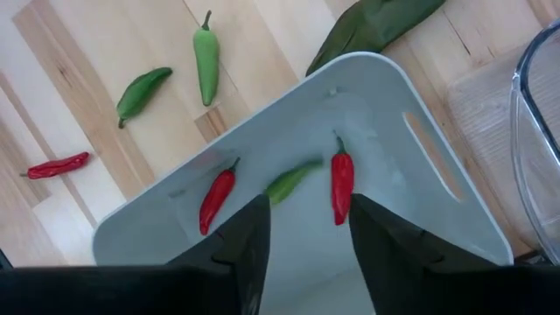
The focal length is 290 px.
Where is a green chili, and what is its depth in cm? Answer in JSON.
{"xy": [141, 91], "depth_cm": 21.5}
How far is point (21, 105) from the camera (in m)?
0.242
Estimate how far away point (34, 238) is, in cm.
25.9
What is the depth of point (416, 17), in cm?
16.8
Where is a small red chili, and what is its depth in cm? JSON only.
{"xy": [341, 162], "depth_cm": 20.3}
